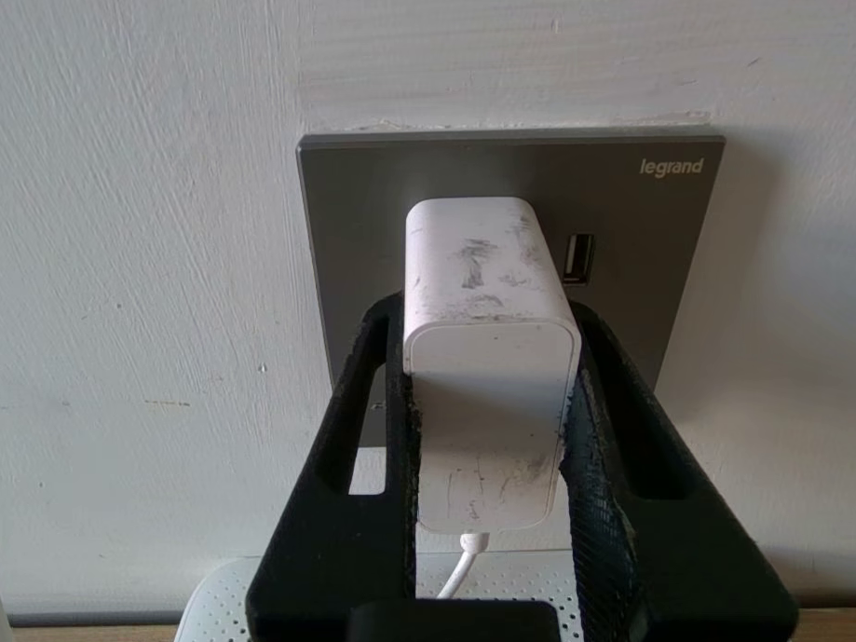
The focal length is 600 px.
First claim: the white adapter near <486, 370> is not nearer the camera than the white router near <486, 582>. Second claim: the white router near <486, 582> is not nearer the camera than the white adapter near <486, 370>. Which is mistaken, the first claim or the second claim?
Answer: The first claim.
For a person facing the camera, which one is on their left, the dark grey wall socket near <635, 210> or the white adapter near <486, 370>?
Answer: The dark grey wall socket.
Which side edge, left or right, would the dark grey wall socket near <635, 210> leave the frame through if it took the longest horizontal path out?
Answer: Left.
